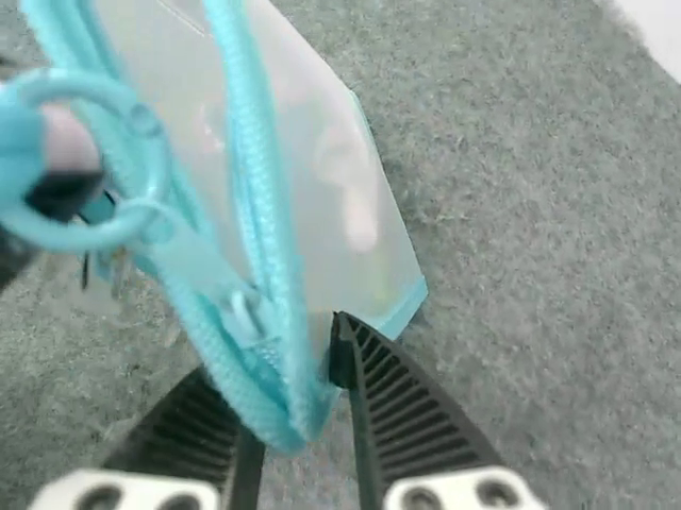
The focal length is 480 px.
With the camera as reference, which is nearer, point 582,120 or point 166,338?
point 166,338

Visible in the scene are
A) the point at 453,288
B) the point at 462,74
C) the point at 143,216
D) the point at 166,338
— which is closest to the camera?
the point at 143,216

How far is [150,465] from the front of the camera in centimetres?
7.7

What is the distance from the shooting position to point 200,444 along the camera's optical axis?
8.5 centimetres

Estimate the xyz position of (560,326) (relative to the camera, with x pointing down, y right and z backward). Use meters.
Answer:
(0.039, 0.115, -0.265)

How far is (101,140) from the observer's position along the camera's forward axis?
0.08 m

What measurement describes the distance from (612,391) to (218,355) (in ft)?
0.81

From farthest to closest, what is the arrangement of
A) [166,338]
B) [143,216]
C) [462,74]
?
[462,74], [166,338], [143,216]

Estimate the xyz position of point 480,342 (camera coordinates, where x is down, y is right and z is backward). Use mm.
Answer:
(46, 69, -256)

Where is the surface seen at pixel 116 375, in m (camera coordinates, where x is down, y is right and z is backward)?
(0.055, -0.108, -0.222)

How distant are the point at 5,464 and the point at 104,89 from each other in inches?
8.27

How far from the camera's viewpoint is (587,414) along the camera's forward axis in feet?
0.85

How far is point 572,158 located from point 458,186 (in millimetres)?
76

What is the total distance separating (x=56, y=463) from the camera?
0.693 feet

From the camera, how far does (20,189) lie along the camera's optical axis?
0.07m

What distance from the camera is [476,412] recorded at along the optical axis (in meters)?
0.25

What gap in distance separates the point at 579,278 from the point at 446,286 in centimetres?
8.0

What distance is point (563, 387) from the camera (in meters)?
0.26

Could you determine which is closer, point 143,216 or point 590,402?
point 143,216

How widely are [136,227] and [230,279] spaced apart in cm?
2.2

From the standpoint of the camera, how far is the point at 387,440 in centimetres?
8.8

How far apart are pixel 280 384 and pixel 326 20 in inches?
9.36

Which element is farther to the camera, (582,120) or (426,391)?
(582,120)
